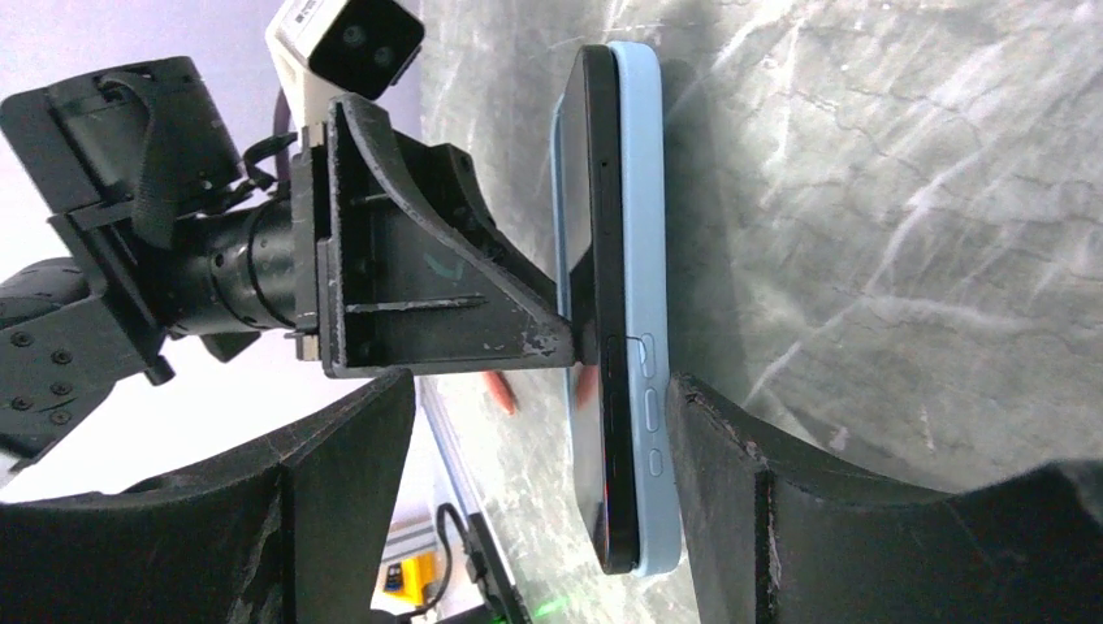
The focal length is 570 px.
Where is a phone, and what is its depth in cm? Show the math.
Location: (606, 126)
Edges: (602, 46), (626, 571)
Apparent size = √((626 - 602)² + (571 - 46)²) = 526 px
True size ≈ 13.9 cm
Distance from the camera = focal length · true size / apparent size = 570 · 13.9 / 526 = 15.1 cm
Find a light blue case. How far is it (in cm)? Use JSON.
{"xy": [637, 61], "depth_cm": 14.5}
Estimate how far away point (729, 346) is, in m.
0.161
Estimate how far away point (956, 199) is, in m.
0.099
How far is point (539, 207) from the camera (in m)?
0.267
